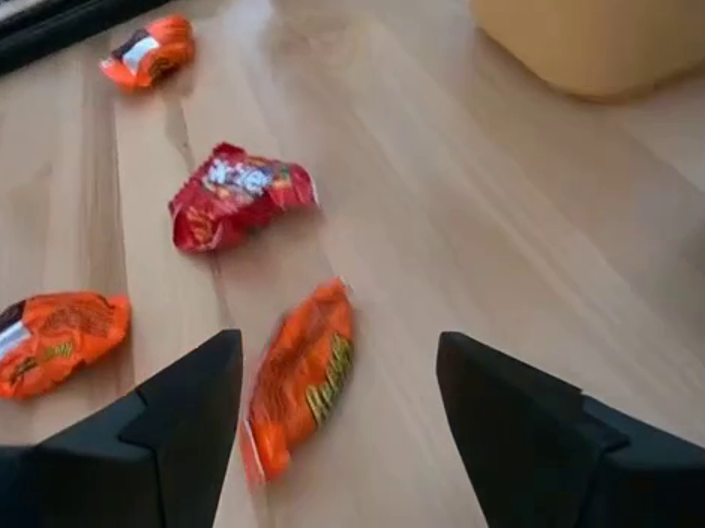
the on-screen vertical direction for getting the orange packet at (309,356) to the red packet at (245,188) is up
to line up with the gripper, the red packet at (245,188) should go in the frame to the right.
